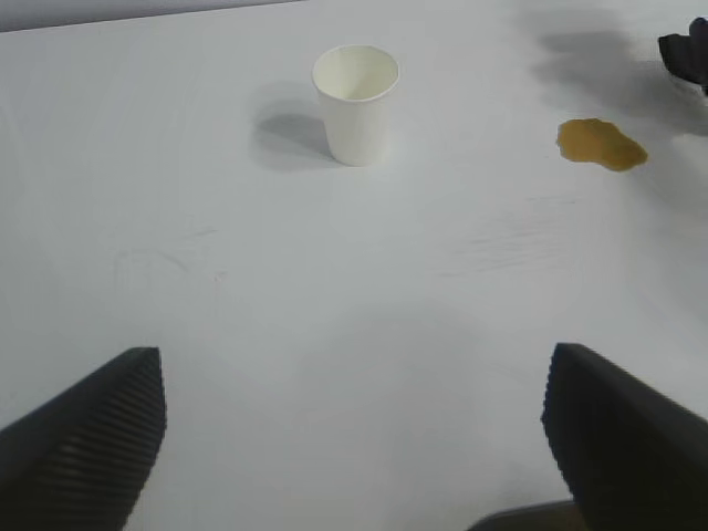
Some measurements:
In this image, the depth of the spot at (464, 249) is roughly 45.0 centimeters.
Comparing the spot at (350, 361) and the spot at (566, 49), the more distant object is the spot at (566, 49).
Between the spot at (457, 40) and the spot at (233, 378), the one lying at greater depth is the spot at (457, 40).
